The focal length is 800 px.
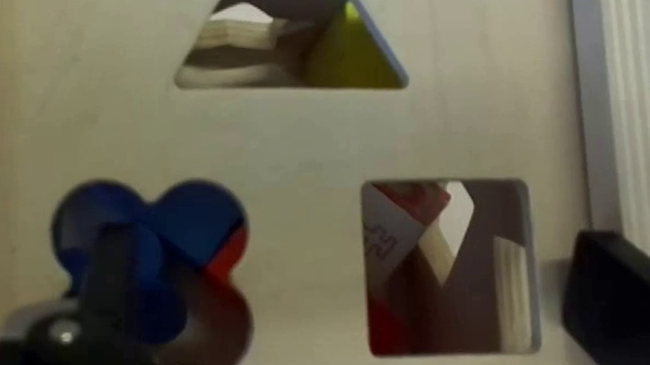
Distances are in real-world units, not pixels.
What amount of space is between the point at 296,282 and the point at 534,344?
0.155ft

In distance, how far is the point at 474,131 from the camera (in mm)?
161

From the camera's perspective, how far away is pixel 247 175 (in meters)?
0.149

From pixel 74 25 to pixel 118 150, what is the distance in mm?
25

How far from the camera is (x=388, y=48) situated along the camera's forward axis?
0.524ft

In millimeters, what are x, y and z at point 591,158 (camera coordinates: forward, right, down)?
(165, 51, -5)

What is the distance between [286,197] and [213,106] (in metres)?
0.022

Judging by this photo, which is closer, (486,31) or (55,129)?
(55,129)

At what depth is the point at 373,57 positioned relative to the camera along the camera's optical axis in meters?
0.163

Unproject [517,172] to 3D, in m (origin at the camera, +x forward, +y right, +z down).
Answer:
(0.162, 0.036, -0.002)

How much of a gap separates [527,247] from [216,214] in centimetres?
6.1

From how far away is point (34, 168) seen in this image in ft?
0.460

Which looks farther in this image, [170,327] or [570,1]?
[570,1]

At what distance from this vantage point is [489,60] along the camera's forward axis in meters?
0.164

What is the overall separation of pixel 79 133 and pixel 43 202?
0.047 ft

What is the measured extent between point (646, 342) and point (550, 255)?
2.5 centimetres

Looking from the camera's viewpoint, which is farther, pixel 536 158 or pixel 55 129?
pixel 536 158

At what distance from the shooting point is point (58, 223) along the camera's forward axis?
0.459 feet

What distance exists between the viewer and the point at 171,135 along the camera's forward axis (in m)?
0.147

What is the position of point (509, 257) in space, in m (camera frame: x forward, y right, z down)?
(0.165, 0.035, 0.015)

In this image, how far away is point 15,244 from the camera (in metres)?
0.138
